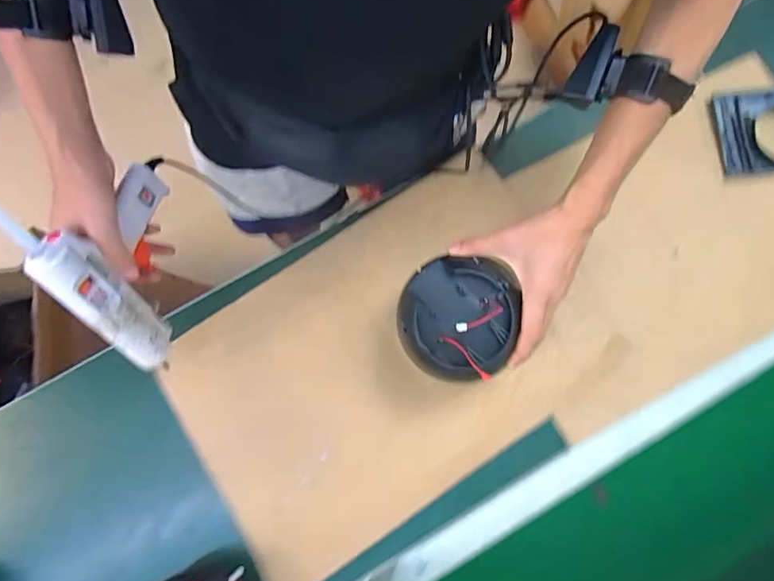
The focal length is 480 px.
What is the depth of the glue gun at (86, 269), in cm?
47.3
